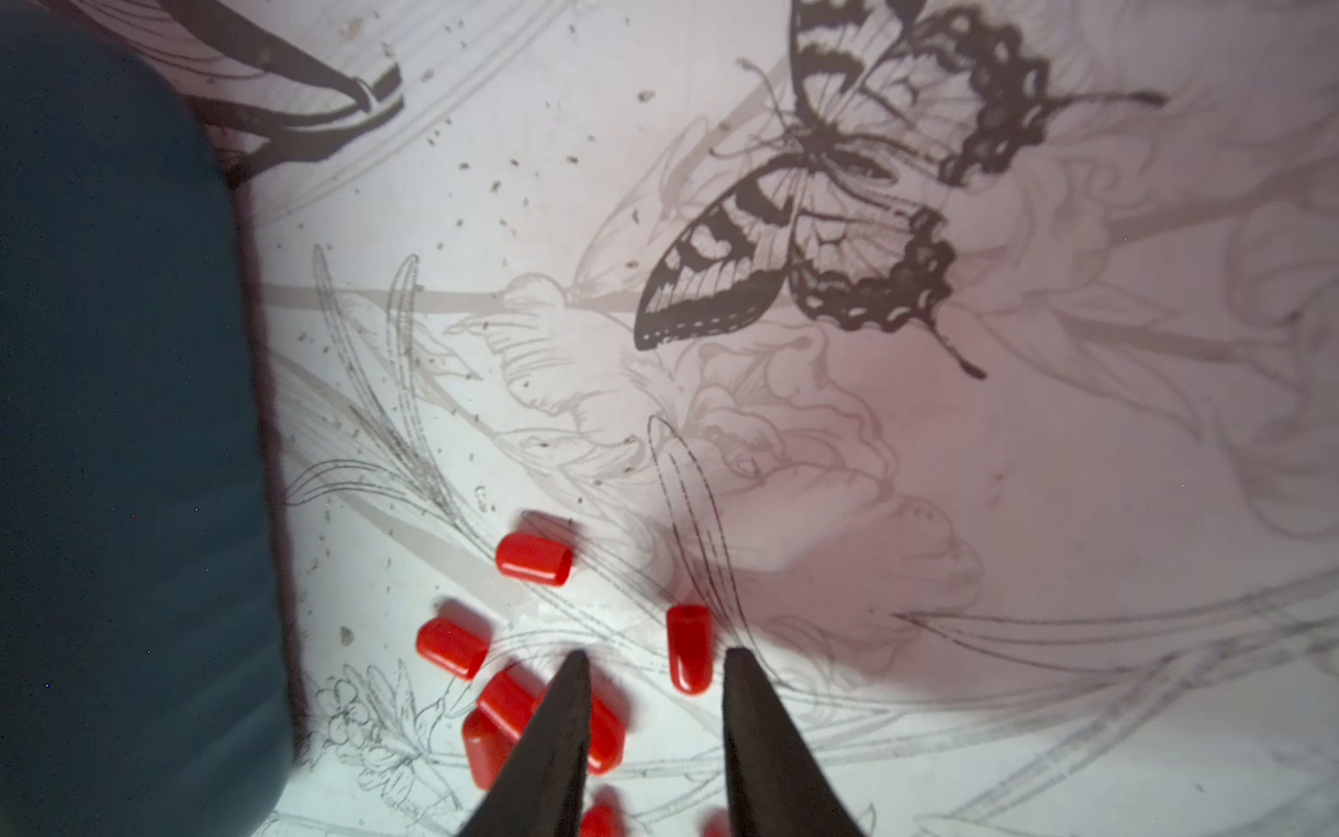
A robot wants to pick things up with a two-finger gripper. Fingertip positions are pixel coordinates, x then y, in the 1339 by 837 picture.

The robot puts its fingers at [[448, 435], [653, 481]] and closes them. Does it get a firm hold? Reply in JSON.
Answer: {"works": false, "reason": "misses"}

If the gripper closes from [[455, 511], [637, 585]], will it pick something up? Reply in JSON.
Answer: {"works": true}

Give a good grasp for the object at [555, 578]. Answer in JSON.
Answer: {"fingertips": [[447, 527], [643, 581]]}

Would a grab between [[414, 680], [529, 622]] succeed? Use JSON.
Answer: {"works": true}

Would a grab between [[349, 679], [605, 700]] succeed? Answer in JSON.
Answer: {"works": false, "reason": "blocked"}

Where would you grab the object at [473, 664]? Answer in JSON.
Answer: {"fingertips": [[414, 567], [529, 804]]}

